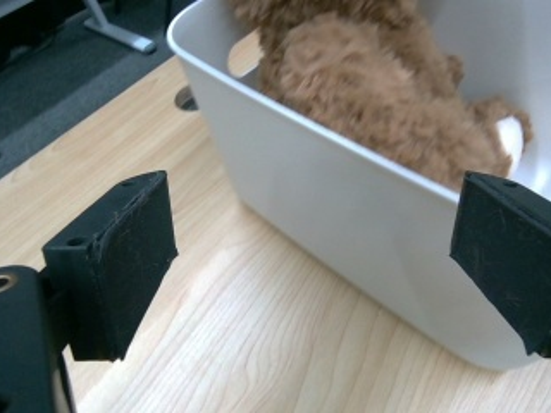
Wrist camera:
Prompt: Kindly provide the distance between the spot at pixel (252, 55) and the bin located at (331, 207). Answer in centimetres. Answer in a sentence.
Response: The actual distance between the spot at pixel (252, 55) and the bin located at (331, 207) is close to 31.0 centimetres.

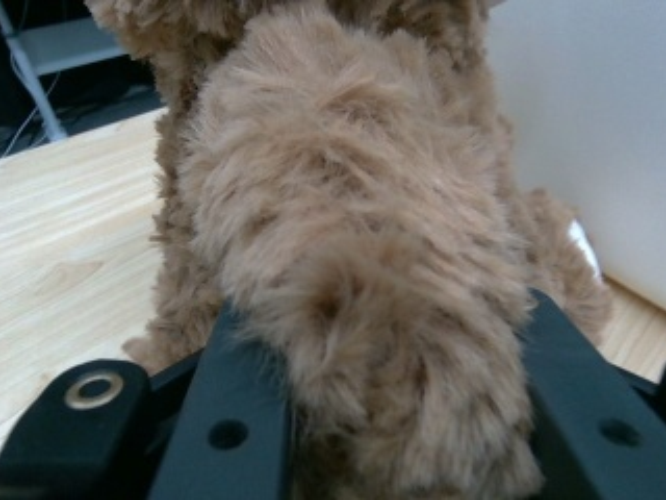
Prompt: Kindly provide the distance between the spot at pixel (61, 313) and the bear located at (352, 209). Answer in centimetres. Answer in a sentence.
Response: The actual distance between the spot at pixel (61, 313) and the bear located at (352, 209) is close to 23.0 centimetres.

